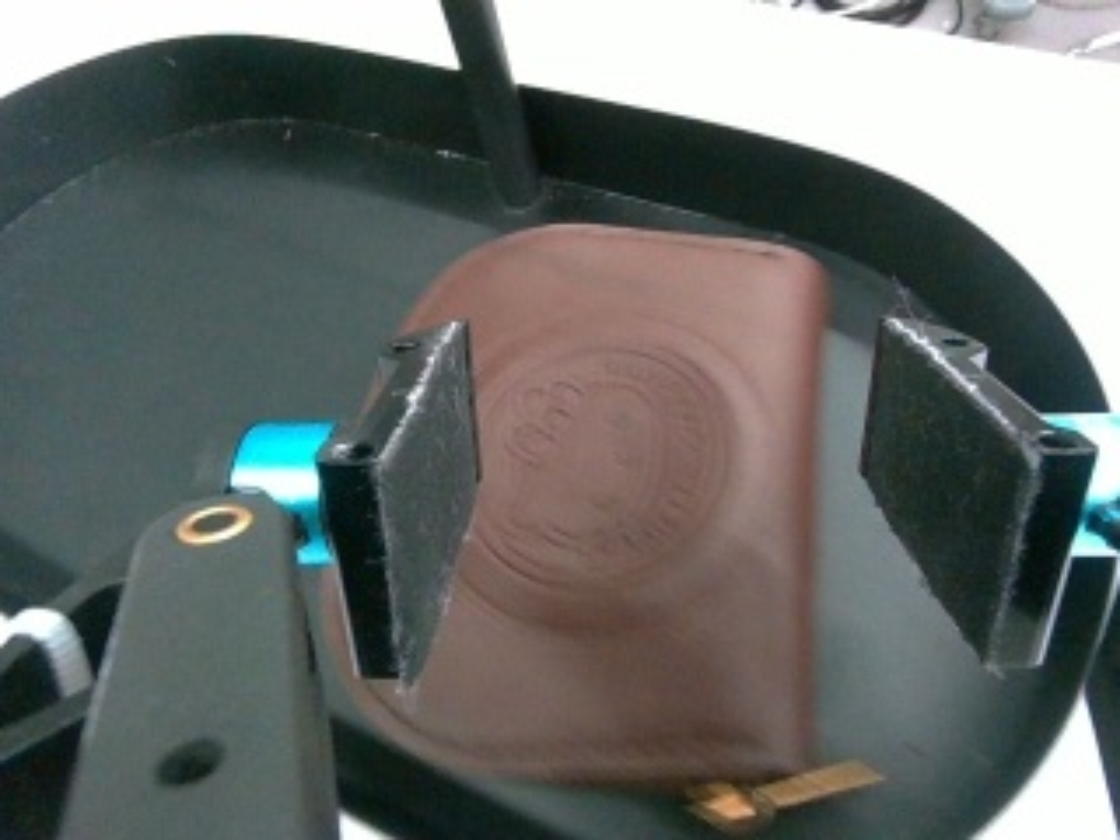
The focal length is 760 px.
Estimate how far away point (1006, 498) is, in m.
0.07
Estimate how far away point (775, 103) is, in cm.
23.6
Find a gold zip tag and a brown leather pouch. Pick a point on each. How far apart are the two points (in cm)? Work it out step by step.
Gold zip tag: at (754, 806), depth ≈ 12.1 cm
Brown leather pouch: at (614, 463), depth ≈ 14.2 cm
Difference across the image ≈ 5.8 cm
Depth difference = 14.2 − 12.1 = 2.1 cm
Straight-line distance = √(difference across the image² + depth difference²) = √(5.8² + 2.1²) = 6.2 cm
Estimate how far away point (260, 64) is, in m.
0.22
